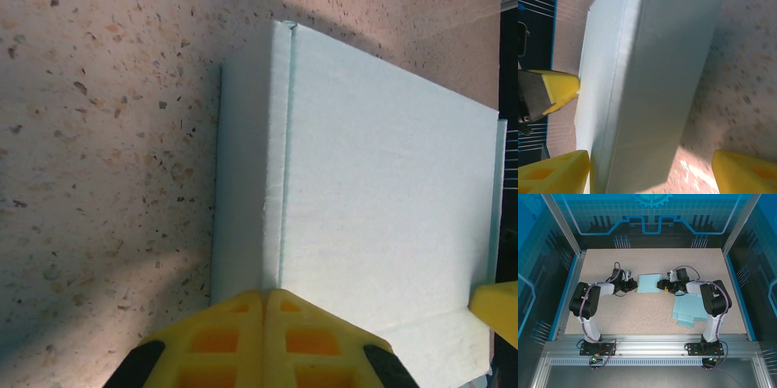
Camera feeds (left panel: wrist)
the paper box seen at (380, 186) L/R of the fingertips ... right
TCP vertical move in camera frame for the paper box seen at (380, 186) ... up
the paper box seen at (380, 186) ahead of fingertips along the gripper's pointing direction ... 1.8 in
